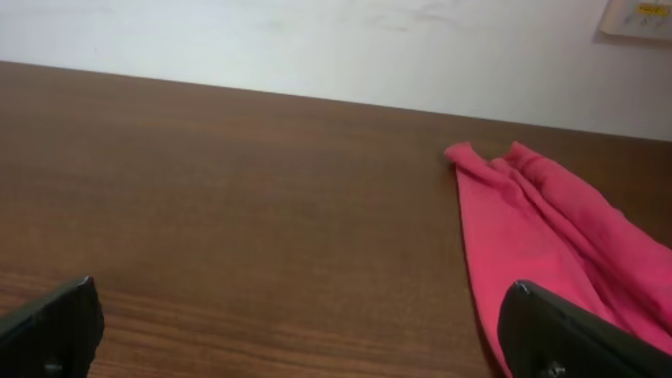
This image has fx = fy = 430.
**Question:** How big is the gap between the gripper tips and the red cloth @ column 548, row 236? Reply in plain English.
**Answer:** Something like 14.0 in.

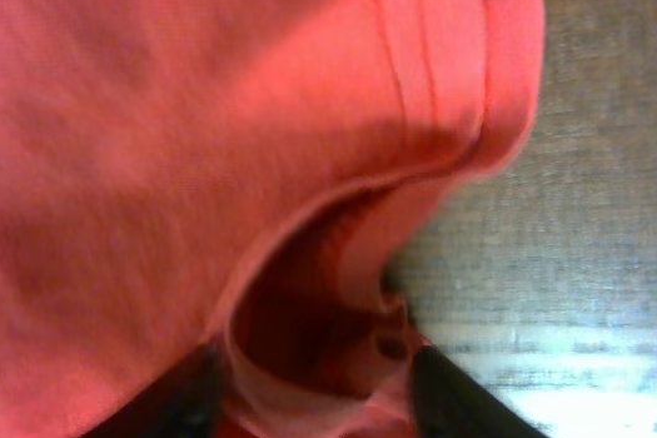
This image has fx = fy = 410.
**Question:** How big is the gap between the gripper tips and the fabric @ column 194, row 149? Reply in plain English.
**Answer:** Something like 2.3 in.

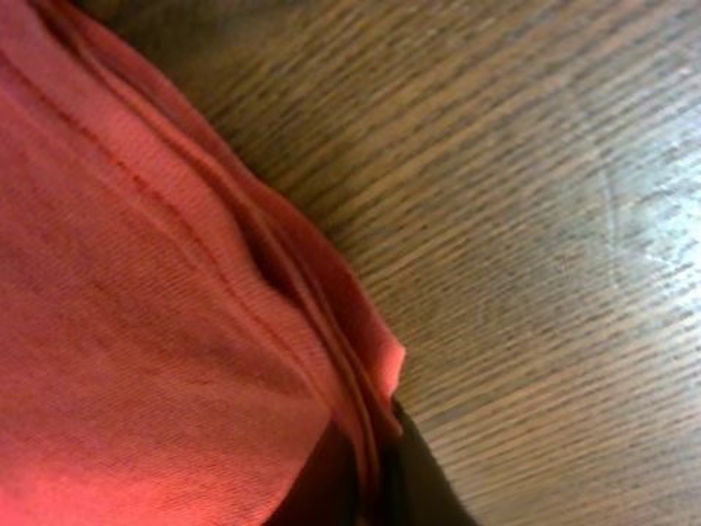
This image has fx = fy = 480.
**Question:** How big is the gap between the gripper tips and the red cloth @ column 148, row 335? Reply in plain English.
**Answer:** Something like 1.8 in.

